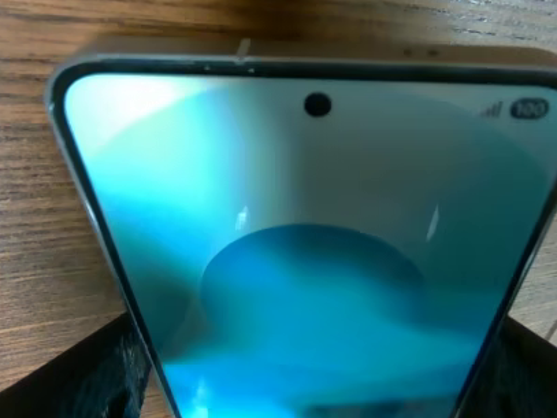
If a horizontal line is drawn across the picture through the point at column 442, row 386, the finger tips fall above it.
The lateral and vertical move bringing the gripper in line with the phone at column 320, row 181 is 0 cm to the right and 5 cm up.
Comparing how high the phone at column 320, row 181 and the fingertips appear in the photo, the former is higher.
